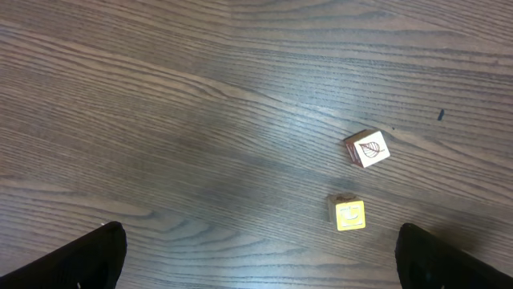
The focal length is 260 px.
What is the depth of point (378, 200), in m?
0.30
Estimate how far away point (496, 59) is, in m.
0.29
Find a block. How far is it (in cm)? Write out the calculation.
Position in the image: (365, 144)
Opposite edges: (350, 155), (384, 140)
Apparent span = √((384 − 350)² + (155 − 140)²) = 37 px
Physical span ≈ 3.7 cm
Distance from the camera = focal length × physical span / apparent span = 260 × 3.7 / 37 = 26.0 cm
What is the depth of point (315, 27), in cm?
28.7
